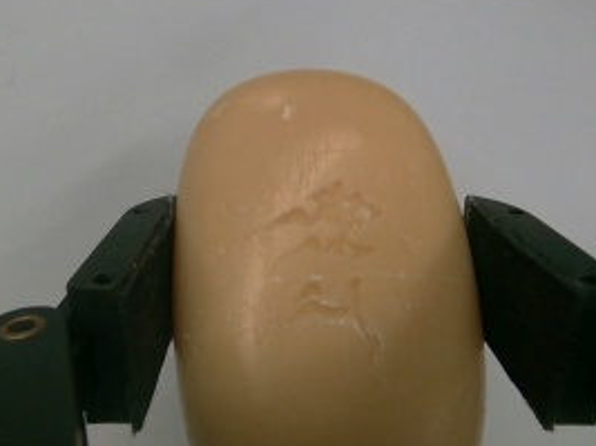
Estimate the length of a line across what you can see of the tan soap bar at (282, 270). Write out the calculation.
Real size ≈ 5.3 cm
Endpoints: (175, 270), (472, 270)
Apparent size = 472 - 175 = 297 px
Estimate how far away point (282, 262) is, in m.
0.079
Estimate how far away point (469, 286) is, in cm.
8.6
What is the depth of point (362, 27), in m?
0.202
